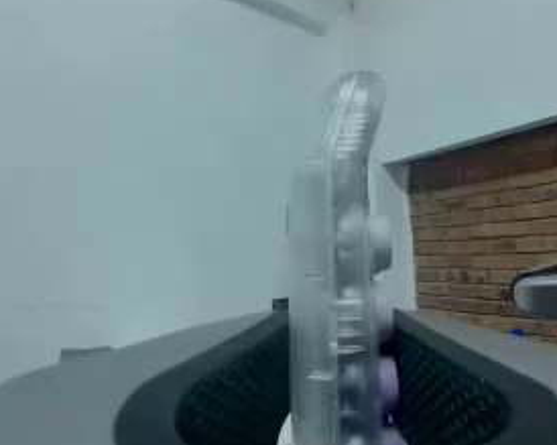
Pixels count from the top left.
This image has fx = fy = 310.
**What's the range from the camera to pixel <240, 179>?**
1191 mm

**Depth estimate for pixel <242, 45>, please.**
1204 mm

**Depth reading at pixel <312, 35>?**
1387 mm

**Report the depth value at pixel <531, 242>.**
923 mm

**Length of the straight line joining pixel <334, 47> and pixel <226, 145>?**
798 mm

**what is distance of pixel <226, 145> to the camera**
1167 mm

**Along the viewing direction, how far away is pixel <494, 27>?**
845 mm

**Find the real distance, not the image one, between pixel <242, 45> and pixel <494, 27>.**
1068 mm

